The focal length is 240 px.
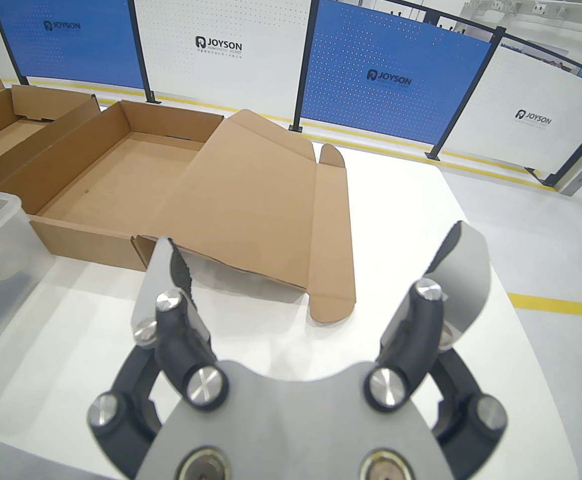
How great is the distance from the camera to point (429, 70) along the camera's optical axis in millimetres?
1863

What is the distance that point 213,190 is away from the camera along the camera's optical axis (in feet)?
1.095

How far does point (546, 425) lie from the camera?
24.0cm

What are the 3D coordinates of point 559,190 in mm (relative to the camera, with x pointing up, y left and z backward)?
(516, -2889, -2271)

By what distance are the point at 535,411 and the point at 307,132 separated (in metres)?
2.471

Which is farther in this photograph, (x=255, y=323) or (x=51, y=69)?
(x=51, y=69)

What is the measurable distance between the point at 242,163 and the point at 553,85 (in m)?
2.981

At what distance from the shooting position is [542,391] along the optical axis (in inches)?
10.37

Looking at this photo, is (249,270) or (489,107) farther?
(489,107)

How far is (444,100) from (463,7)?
1.337 metres

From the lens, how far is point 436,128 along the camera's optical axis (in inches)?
87.65

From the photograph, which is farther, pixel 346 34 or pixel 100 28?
pixel 100 28

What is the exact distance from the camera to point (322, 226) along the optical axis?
0.388m

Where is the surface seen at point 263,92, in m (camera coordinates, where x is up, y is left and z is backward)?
(1.426, 0.266, -2.220)

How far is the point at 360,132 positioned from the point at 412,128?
50.9 centimetres

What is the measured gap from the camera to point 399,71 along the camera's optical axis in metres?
1.917

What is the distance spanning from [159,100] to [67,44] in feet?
3.163

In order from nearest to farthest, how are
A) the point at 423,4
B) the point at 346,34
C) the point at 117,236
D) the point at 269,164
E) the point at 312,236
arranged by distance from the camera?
the point at 117,236
the point at 312,236
the point at 269,164
the point at 346,34
the point at 423,4

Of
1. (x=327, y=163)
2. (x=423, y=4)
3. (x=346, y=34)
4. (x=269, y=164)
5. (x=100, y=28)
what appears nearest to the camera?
(x=269, y=164)

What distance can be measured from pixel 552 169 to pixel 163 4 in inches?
161.77

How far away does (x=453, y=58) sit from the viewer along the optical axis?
69.51 inches

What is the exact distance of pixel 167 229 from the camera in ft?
0.887

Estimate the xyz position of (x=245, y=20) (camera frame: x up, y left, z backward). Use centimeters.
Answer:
(178.8, 37.7, -179.7)
